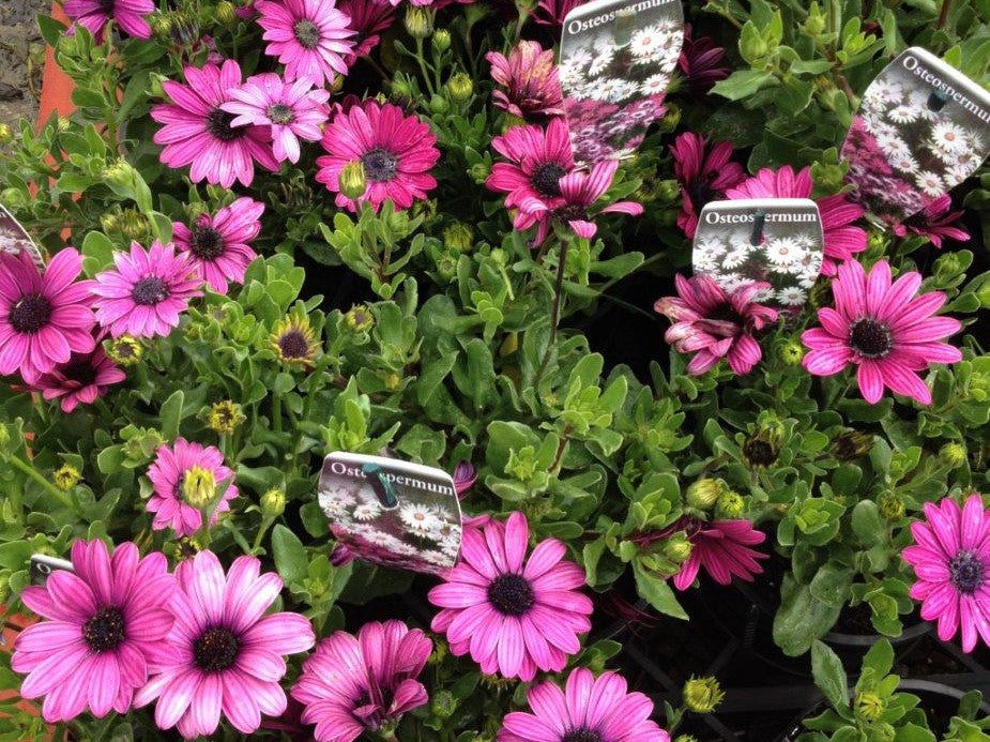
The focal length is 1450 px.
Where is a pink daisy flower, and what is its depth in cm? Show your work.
Pixel: (222, 650)
Endpoints: (189, 738), (256, 560)
Span in the image = √((256 - 189)² + (738 - 560)²) = 190 px
Real span ≈ 6.3 cm
Depth = focal length · real span / span in the image = 1450 · 6.3 / 190 = 48.1 cm
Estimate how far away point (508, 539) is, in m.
0.531
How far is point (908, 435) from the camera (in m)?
0.607
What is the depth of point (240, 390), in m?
0.579
